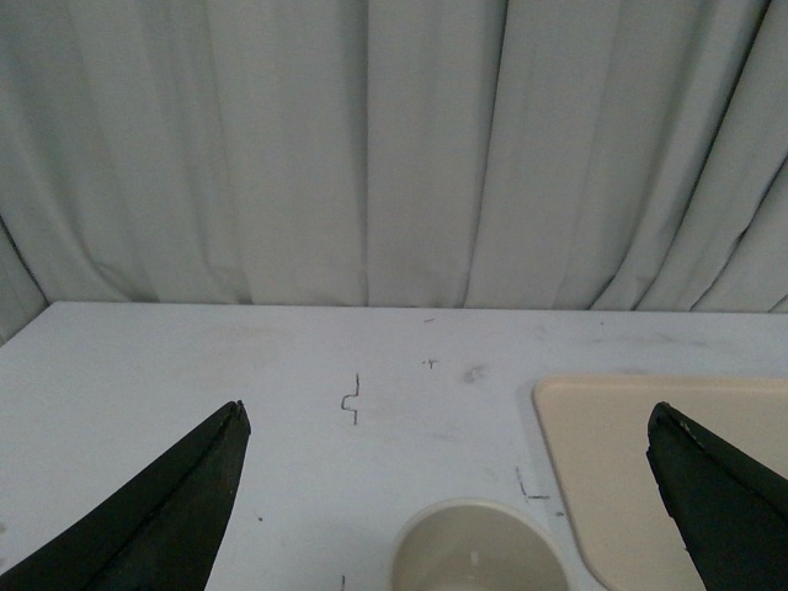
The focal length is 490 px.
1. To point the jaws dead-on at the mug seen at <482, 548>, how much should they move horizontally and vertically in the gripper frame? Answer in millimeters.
Move the gripper 46 millimeters to the right and 213 millimeters down.
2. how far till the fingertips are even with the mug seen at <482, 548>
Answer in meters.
Around 0.108 meters to go.
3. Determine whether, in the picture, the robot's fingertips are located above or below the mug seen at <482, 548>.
In the picture, the robot's fingertips are above the mug seen at <482, 548>.
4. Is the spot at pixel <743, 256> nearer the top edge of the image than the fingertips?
Yes.
